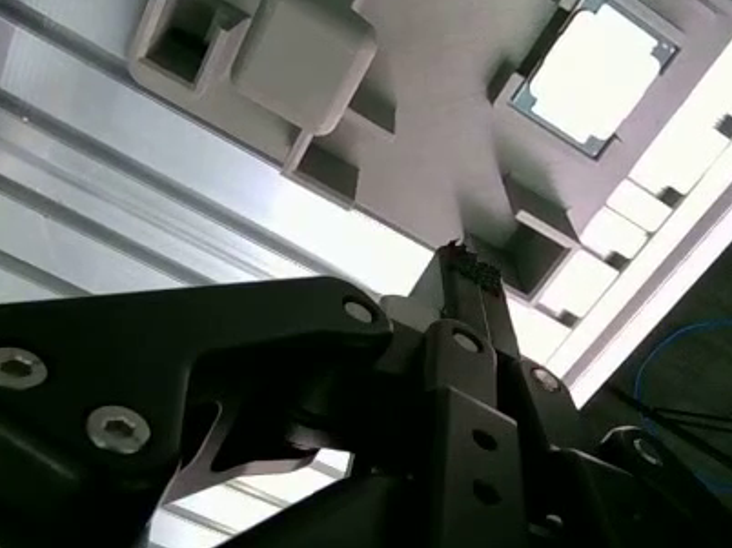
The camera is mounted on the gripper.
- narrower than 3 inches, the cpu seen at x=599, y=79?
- Yes.
